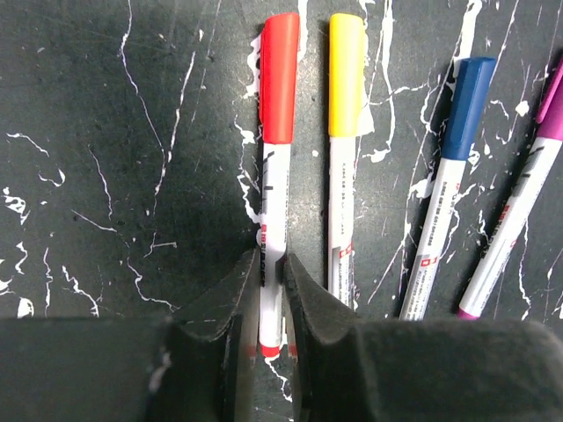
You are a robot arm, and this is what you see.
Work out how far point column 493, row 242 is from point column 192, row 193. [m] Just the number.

0.146

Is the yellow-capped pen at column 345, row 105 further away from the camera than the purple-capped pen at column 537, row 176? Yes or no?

No

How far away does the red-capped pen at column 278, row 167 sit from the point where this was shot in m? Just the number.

0.129

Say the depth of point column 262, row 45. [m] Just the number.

0.119

